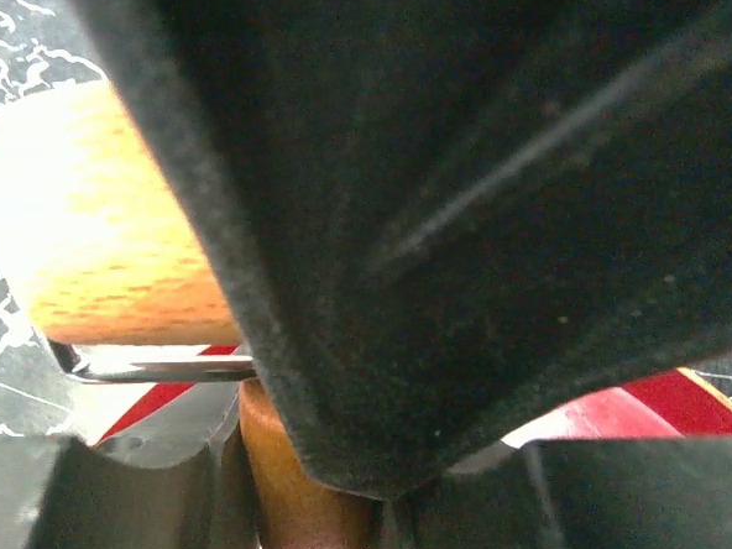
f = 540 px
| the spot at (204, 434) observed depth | 0.078 meters |
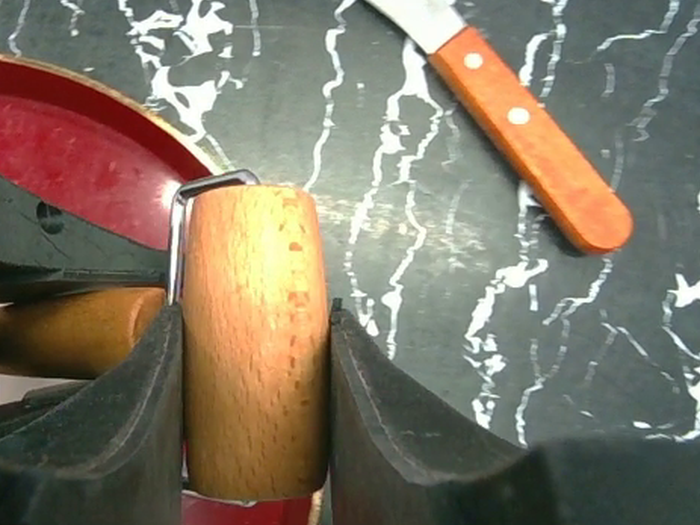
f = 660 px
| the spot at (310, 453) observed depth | 0.125 meters |
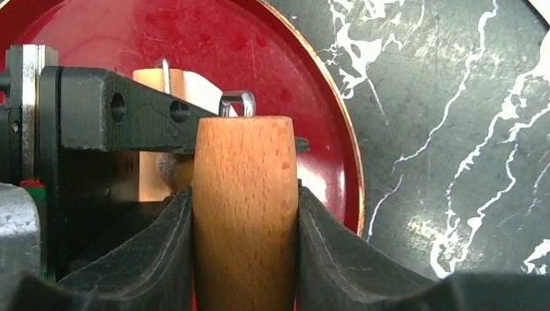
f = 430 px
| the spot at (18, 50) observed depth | 0.113 meters |
